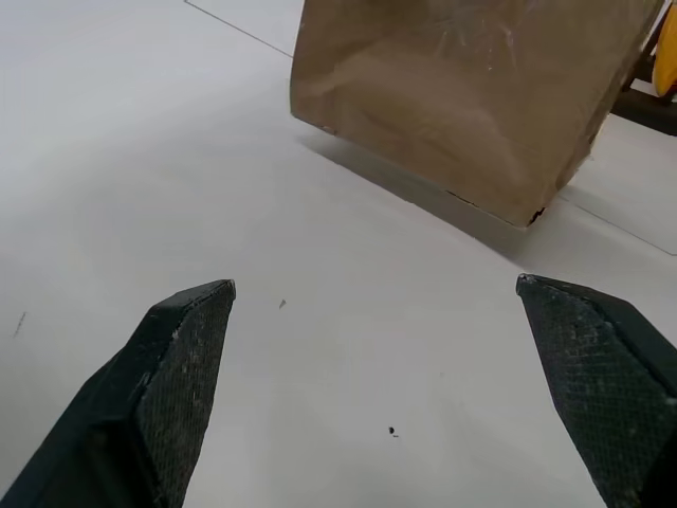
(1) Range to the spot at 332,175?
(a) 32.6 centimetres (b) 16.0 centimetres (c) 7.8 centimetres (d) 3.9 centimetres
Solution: (a)
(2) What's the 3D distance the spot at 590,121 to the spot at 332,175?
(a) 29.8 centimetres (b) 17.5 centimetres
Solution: (b)
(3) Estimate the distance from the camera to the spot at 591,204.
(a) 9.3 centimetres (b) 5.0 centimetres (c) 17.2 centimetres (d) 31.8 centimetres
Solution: (d)
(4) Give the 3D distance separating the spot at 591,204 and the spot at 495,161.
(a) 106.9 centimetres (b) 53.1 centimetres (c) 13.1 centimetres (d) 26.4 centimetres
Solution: (c)
